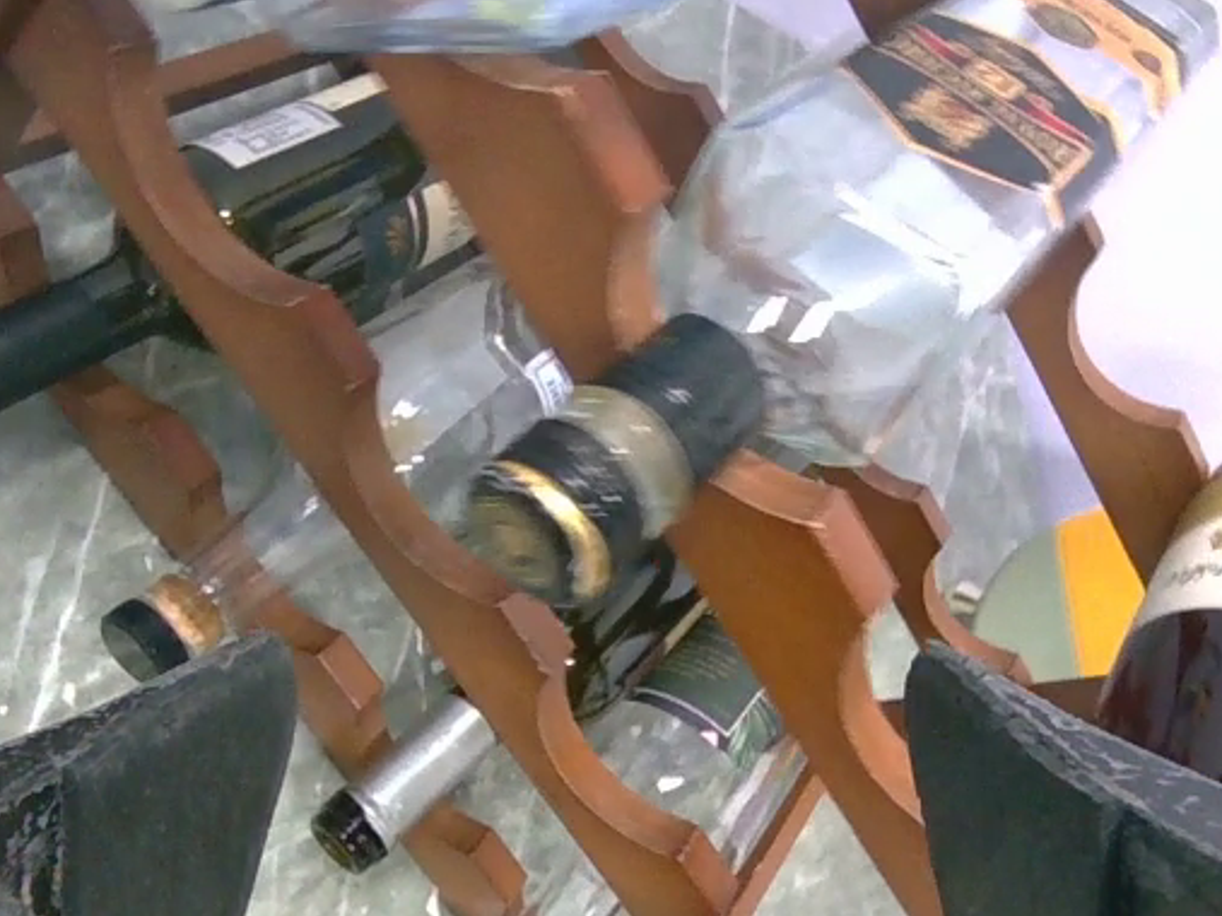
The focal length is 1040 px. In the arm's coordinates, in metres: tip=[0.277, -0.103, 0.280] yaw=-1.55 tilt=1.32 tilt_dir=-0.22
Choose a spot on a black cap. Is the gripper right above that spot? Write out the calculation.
Black cap: pixel (345, 832)
Going straight down, the gripper lands at: (56, 774)
Gap right in the picture ≈ 0.085 m
Gap up in the picture ≈ -0.015 m
Picture right, in the arm's axes = (cos(yaw), sin(yaw)) = (cos(-1.55), sin(-1.55)) = (0.021, -1.000)
Picture up, in the arm's axes = (-sin(yaw), cos(yaw)) = (1.000, 0.021)
Move = gap right · picture right + gap up · picture up = 0.085 · (0.021, -1.000) + (-0.015) · (1.000, 0.021) = (-0.013, -0.085) m
Target = tip + move = (0.277, -0.103) + (-0.013, -0.085) = (0.264, -0.188) m
Length of the move = √((-0.013)² + (-0.085)²) = 0.086 m
Lined up (within 0.02 m)? 0.086 ≥ 0.02, so no
